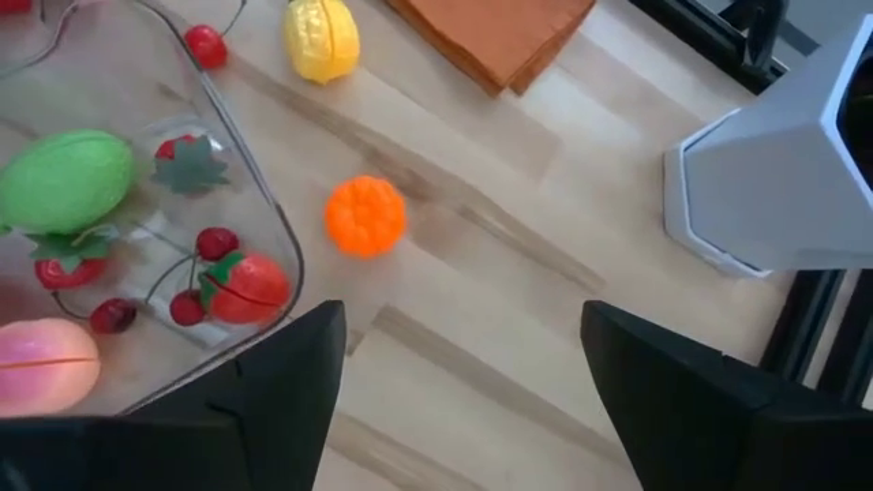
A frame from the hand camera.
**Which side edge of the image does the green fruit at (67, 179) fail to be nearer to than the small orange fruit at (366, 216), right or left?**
right

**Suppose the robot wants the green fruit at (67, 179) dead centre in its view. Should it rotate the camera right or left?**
left

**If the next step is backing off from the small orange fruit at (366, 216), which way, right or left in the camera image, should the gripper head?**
right

